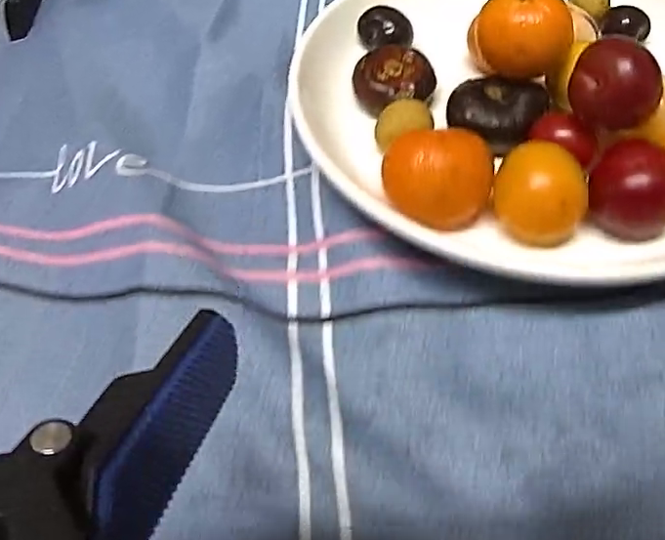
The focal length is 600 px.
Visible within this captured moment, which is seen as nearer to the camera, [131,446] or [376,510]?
[131,446]

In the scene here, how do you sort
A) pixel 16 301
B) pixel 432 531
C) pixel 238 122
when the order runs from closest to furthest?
pixel 432 531
pixel 16 301
pixel 238 122

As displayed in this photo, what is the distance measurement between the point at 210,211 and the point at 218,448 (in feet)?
0.371

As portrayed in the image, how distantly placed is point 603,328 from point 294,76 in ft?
0.569

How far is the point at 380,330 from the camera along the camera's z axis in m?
0.224

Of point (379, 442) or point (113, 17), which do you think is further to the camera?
point (113, 17)

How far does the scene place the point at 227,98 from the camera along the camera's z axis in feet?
1.028

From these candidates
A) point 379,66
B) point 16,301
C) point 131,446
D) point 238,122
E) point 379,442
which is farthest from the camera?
point 238,122

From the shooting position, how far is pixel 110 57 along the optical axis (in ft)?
1.157

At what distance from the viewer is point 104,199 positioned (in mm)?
267

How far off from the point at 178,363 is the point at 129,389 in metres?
0.011

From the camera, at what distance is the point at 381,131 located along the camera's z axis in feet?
0.836

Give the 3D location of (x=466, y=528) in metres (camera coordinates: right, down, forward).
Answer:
(0.038, 0.085, 0.179)

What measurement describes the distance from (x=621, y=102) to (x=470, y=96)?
71 millimetres

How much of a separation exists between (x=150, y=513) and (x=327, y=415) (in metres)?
0.123

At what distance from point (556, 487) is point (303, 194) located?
160mm

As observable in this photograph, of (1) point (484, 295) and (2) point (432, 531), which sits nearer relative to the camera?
(2) point (432, 531)

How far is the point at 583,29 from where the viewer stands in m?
0.276

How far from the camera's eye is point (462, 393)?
207 mm

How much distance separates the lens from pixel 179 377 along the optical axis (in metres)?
0.101

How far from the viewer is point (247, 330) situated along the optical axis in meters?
0.224

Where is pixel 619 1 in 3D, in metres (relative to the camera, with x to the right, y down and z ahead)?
(0.174, -0.163, 0.310)

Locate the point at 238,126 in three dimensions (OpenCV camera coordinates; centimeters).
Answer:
(-5.0, -7.2, 30.1)
